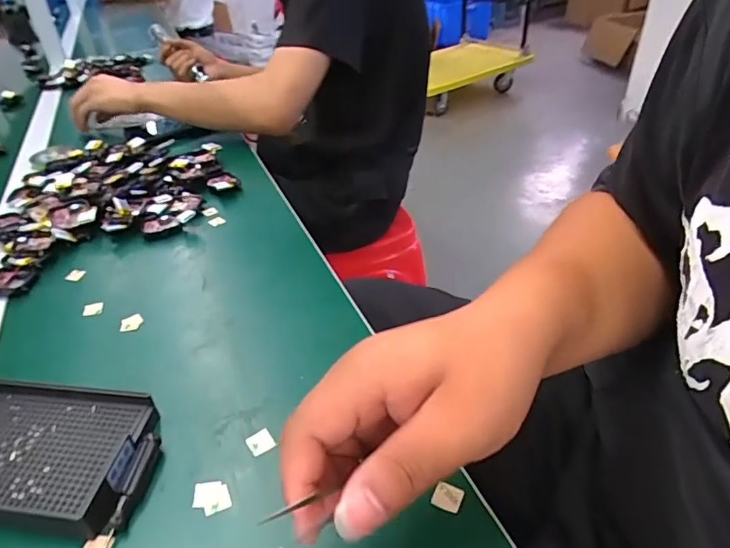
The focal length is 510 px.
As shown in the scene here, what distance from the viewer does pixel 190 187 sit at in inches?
23.95

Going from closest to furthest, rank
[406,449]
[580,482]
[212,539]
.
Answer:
[406,449], [212,539], [580,482]

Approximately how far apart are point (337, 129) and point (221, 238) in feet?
1.352

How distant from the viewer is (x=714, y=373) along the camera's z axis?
10.45 inches

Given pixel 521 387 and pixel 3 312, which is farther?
pixel 3 312

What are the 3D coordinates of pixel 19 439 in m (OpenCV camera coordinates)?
(-0.227, 0.108, 0.314)

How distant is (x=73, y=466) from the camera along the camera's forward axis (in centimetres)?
29.9

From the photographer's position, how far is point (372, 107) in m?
0.924

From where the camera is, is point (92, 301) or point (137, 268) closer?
point (92, 301)

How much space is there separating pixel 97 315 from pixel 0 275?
131 millimetres

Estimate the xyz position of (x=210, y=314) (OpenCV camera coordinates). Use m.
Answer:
(-0.137, 0.035, 0.436)

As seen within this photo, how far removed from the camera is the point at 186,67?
39.46 inches

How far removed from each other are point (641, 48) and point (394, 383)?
2.650 m

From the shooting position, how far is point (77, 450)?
0.308m

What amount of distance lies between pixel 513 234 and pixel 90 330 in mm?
1778

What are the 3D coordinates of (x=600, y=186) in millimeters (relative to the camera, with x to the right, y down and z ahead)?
(179, -67, 407)

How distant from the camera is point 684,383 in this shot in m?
0.299

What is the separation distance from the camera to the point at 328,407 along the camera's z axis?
21.1 cm

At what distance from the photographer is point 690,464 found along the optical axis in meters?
0.293

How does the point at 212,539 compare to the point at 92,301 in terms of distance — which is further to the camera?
the point at 92,301

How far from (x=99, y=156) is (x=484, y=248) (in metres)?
1.519

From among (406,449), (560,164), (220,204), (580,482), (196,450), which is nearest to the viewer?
(406,449)

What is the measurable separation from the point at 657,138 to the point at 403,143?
0.705m
